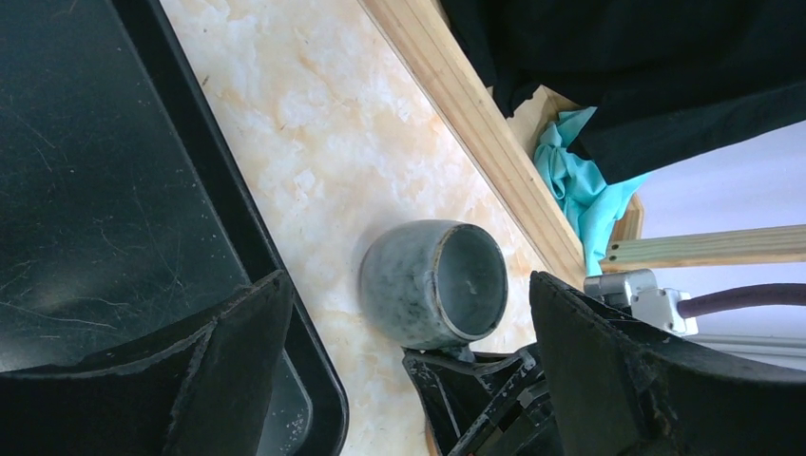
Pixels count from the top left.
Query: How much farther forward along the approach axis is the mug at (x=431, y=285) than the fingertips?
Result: ~5.9 cm
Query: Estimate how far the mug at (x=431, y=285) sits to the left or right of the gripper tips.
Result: 1.4 cm right
